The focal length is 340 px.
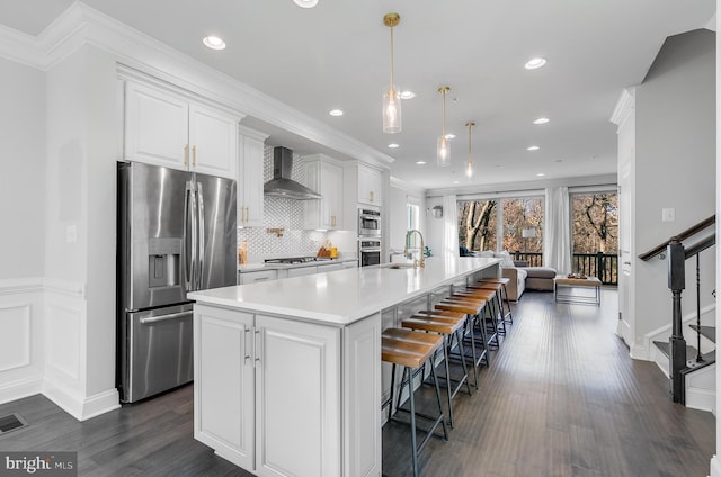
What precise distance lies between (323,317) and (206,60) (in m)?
2.66

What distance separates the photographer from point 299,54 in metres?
2.81

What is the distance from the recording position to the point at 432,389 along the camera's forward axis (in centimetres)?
269

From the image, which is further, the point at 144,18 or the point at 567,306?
the point at 567,306

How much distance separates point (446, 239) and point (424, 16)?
8.31 m

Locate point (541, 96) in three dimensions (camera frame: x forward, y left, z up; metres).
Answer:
(3.63, -1.93, 1.52)

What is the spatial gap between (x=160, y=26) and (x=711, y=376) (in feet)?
15.1

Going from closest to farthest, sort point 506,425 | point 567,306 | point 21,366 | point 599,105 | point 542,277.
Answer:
point 506,425
point 21,366
point 599,105
point 567,306
point 542,277

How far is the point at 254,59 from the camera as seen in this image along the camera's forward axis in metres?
2.88

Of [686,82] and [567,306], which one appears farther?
[567,306]

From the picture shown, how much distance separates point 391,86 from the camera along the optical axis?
230 cm

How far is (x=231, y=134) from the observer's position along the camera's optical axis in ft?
11.0

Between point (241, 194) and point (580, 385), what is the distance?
12.3 ft

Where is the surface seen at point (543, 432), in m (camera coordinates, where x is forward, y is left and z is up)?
(2.07, -1.11, -1.18)

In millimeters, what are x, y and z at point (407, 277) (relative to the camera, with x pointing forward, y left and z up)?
(2533, -347, -289)

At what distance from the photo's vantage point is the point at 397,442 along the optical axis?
1.98 m

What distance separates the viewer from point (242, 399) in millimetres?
1647

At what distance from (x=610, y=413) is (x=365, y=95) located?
134 inches

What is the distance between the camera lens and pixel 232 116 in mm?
3375

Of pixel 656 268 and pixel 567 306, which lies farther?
pixel 567 306

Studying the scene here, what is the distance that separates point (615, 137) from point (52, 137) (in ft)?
22.3

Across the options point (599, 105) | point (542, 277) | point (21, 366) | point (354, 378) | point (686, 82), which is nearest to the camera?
point (354, 378)

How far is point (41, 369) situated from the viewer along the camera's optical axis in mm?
2652
